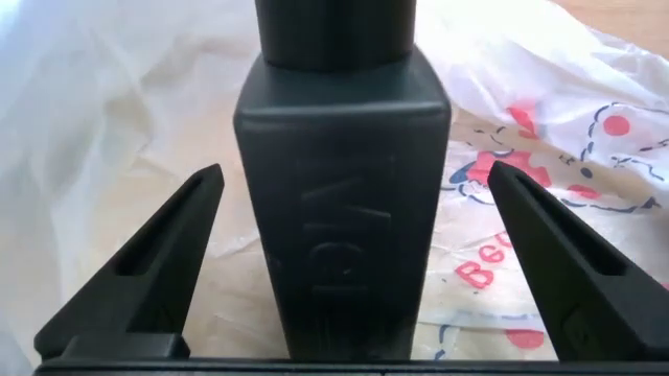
- farther item, the surface at x=146, y=127 vs the surface at x=110, y=184: the surface at x=146, y=127
- the surface at x=458, y=193 range from camera: 19 cm
- the surface at x=452, y=325 distance from lens: 13 cm
- sensor-to-surface at x=597, y=153 distance: 18 cm
